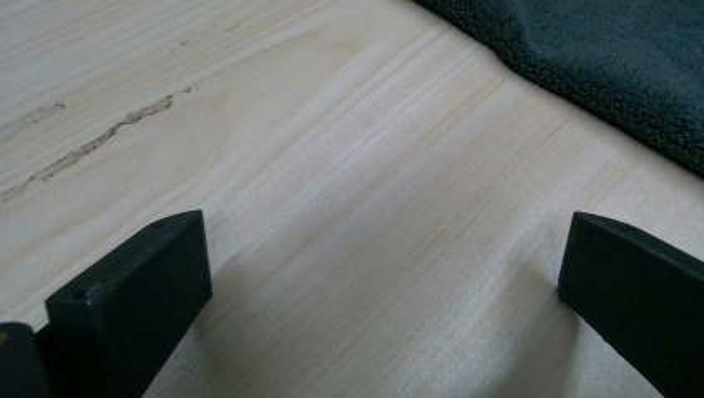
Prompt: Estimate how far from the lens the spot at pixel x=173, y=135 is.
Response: The depth is 120 mm.

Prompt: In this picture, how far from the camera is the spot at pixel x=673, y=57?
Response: Estimated at 126 mm.

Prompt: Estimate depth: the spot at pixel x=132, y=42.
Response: The spot at pixel x=132, y=42 sits about 140 mm away.

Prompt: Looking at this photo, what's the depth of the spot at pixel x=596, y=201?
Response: 110 mm from the camera.

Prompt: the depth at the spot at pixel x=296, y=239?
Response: About 105 mm from the camera.

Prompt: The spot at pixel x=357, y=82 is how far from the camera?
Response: It's about 131 mm away.

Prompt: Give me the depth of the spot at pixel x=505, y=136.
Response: Around 121 mm.

